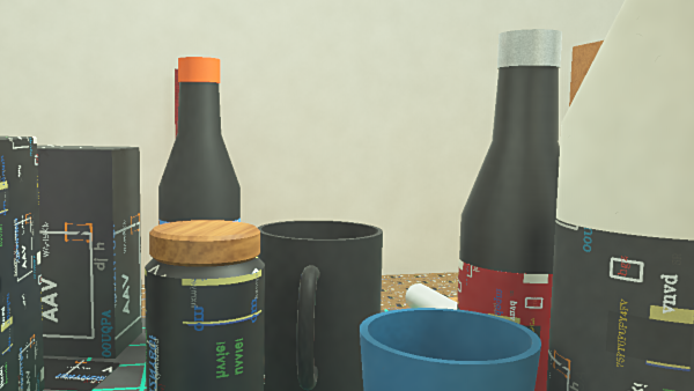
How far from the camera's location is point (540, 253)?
1.026ft

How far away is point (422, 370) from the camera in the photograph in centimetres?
21.4

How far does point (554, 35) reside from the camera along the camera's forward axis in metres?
0.32

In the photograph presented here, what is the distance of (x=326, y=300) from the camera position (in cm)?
40.6

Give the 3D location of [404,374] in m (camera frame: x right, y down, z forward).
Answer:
(0.019, 0.060, 0.217)

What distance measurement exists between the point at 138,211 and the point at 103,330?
105 millimetres

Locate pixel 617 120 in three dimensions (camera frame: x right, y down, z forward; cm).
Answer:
(8.7, -2.4, 21.7)

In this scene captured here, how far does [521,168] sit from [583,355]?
0.367 feet

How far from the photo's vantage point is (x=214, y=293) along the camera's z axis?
0.31 meters

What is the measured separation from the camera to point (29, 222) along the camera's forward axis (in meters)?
0.34

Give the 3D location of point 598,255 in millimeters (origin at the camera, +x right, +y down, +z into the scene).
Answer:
(84, 20, 224)

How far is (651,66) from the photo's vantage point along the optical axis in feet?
0.71

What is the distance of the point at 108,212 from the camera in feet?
1.58

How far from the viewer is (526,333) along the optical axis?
0.24 m
